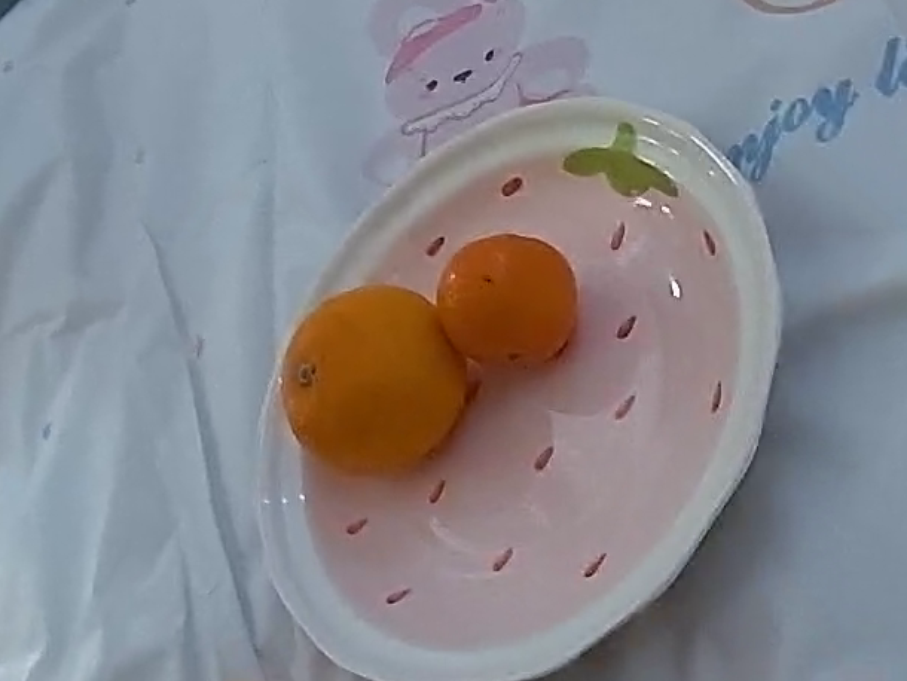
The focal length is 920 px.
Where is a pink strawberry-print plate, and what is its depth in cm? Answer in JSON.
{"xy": [583, 479], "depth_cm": 27.5}
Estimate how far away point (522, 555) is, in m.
0.277
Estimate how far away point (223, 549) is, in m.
0.338
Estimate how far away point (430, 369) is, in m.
0.282
